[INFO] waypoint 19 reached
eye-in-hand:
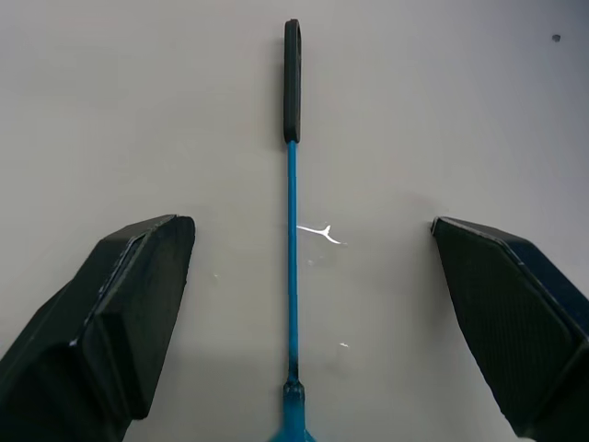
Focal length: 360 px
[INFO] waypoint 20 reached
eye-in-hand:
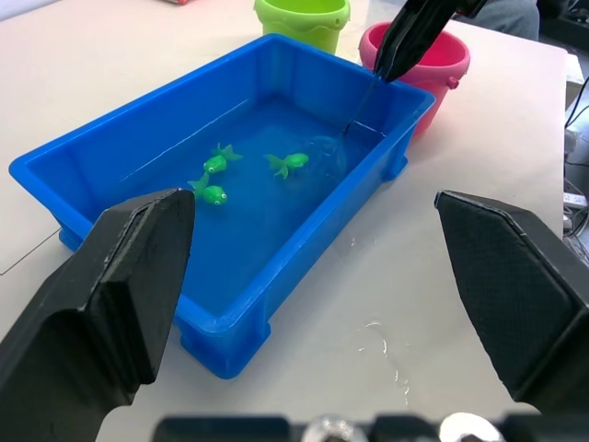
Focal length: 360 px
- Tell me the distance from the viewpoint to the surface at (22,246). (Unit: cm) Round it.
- 27 cm
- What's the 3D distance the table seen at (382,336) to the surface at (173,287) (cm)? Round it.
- 20 cm
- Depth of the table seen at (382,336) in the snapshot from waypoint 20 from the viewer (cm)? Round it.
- 25 cm
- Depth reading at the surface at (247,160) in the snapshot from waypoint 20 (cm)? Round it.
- 34 cm
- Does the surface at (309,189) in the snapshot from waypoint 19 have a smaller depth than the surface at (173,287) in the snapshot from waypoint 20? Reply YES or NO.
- NO
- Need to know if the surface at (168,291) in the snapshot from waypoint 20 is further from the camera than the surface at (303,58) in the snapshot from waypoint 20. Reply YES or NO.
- NO
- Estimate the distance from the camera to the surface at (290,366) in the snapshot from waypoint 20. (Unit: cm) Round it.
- 23 cm
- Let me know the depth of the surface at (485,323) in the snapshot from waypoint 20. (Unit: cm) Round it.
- 8 cm
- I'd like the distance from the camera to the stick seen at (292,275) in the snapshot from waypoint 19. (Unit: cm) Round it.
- 10 cm
